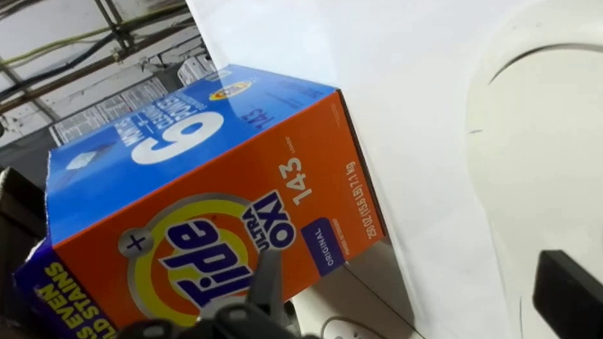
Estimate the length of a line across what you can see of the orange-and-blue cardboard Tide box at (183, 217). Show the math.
Actual size ≈ 28.2 cm
Opposite edges: (21, 294), (355, 136)
Size in the image = √((355 - 21)² + (294 - 136)²) = 369 px
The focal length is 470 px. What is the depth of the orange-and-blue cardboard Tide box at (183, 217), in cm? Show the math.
Depth = focal length · actual size / size in the image = 470 · 28.2 / 369 = 35.9 cm
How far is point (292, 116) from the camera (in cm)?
38.7
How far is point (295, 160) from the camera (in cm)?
39.8
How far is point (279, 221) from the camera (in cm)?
40.7
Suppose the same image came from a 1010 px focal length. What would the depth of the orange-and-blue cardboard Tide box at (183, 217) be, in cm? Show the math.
Depth = focal length · actual size / size in the image = 1010 · 28.2 / 369 = 77.2 cm
